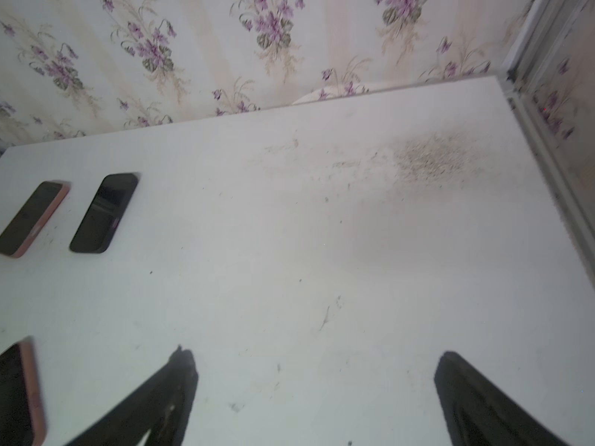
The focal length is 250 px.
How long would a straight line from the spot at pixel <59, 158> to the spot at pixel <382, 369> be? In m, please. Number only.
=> 0.766
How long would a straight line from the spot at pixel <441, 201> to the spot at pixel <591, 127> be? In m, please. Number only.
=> 0.237
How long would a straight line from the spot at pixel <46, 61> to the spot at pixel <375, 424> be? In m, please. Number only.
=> 0.795
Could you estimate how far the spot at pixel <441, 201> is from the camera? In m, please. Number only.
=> 0.338
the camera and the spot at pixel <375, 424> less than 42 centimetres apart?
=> Yep.
